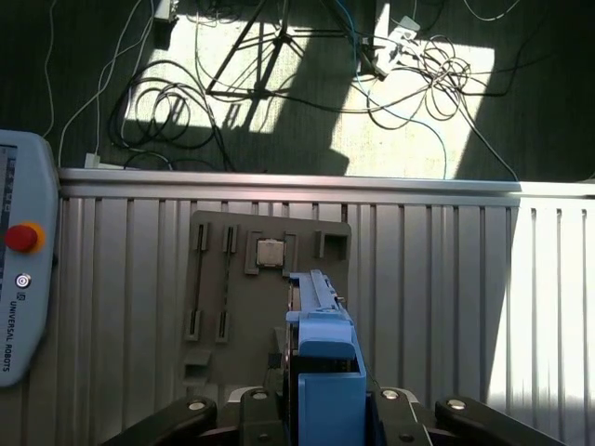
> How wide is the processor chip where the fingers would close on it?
35 millimeters
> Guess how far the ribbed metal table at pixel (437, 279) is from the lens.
510 millimeters
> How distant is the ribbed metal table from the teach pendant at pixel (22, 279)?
520 millimeters
